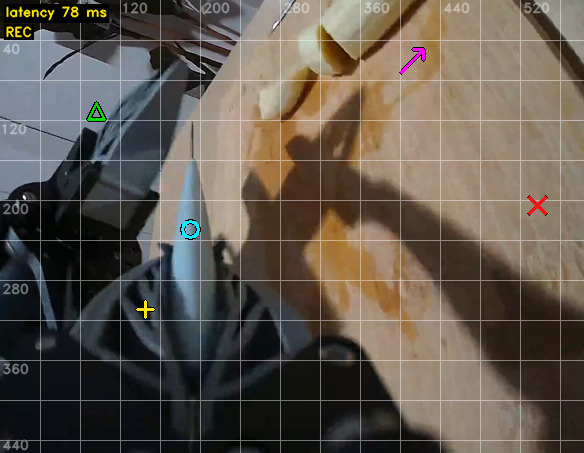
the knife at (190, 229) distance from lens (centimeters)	11.4
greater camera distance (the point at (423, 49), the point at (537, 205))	point at (423, 49)
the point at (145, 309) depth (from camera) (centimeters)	8.8
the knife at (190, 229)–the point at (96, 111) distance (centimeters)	212.1
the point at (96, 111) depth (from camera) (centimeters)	191.8
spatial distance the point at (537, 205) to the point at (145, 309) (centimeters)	11.9
